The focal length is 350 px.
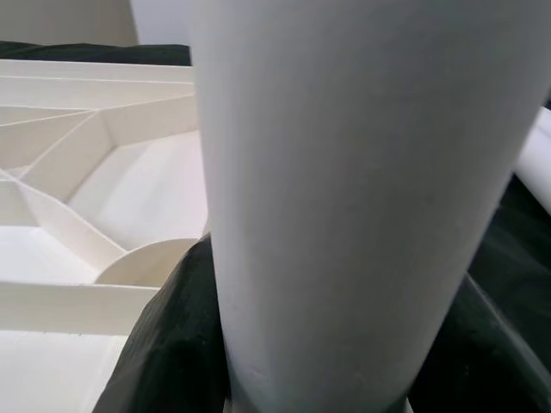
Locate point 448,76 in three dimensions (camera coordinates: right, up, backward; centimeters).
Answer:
(2.1, 1.5, -4.1)

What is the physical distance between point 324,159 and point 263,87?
12 millimetres

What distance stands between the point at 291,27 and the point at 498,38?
0.077 ft

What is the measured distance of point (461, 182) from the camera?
0.05m

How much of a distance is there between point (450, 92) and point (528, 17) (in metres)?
0.01

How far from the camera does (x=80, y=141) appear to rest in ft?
0.85

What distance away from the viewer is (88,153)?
0.26 meters

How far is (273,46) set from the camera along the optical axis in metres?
0.04

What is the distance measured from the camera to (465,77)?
0.136 feet

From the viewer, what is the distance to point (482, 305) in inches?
2.37

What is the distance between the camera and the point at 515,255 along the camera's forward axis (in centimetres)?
17.9

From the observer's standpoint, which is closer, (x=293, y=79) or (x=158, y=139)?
(x=293, y=79)

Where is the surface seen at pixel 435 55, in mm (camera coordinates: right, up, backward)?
(19, 17, -40)

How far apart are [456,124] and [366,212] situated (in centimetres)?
1.6

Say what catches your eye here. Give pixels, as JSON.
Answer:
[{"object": "leg", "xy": [362, 197]}]

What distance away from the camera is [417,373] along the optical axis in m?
0.06
